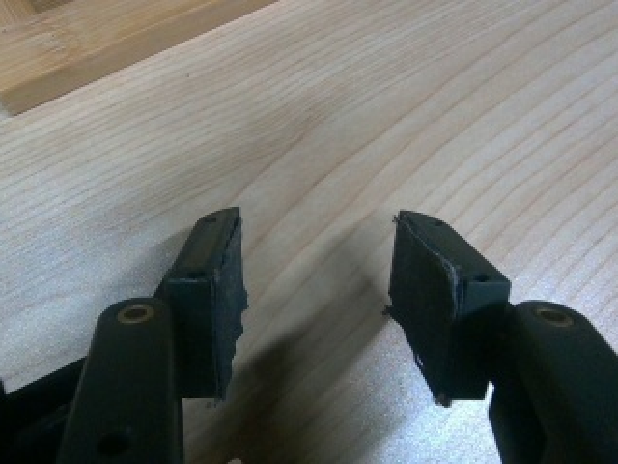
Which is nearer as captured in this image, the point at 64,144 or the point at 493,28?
the point at 64,144

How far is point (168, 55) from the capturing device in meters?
0.13

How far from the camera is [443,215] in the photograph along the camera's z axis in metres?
0.12

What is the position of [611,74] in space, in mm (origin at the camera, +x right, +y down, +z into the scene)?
(104, -55, 152)

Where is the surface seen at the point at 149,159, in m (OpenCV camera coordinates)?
(-0.045, -0.020, 0.114)

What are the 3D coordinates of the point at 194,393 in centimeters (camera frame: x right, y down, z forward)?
(-2.0, 2.9, 7.3)

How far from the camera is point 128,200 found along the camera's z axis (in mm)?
110

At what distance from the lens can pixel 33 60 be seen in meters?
0.11

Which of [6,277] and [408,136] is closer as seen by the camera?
[6,277]

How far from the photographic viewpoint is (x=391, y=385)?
105 millimetres

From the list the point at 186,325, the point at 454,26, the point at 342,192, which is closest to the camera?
the point at 186,325

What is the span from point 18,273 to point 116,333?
57mm

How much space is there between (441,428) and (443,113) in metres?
0.09

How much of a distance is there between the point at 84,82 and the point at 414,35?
0.11m

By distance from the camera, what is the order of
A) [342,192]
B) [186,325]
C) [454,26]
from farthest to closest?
[454,26] > [342,192] > [186,325]

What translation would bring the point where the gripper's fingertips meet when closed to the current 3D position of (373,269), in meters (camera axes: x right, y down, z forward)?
(0.015, 0.004, 0.001)

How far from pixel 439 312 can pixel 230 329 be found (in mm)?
38

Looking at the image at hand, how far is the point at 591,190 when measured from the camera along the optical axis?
0.13 metres

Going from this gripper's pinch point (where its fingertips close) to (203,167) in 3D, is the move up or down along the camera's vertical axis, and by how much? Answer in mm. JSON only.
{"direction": "up", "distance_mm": 25}

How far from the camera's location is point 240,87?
127mm

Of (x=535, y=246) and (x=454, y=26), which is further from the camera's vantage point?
(x=454, y=26)

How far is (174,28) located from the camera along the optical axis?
12.3 centimetres

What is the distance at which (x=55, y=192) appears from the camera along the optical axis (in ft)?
0.35

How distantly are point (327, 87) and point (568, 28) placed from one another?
9.6cm

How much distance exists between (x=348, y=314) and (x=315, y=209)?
3.0 centimetres

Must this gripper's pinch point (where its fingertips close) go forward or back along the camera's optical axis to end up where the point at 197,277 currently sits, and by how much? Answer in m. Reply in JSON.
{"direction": "back", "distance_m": 0.045}

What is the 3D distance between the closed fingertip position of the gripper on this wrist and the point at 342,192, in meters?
0.02
